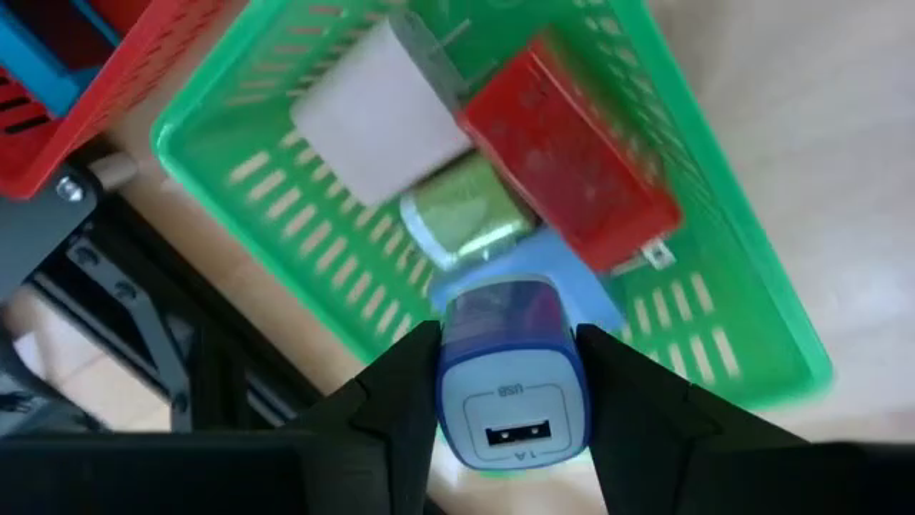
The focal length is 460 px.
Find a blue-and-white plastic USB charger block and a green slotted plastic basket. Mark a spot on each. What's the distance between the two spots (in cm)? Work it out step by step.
Blue-and-white plastic USB charger block: at (512, 406), depth ~ 8.3 cm
Green slotted plastic basket: at (716, 316), depth ~ 13.5 cm
Difference in the image plane ~ 6.6 cm
Depth difference = 13.5 - 8.3 = 5.2 cm
Distance = sqrt(difference in the image plane**2 + depth difference**2) = sqrt(6.6**2 + 5.2**2) = 8.4 cm
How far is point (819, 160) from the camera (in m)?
0.139
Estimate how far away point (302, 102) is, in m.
0.135
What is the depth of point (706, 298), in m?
0.139
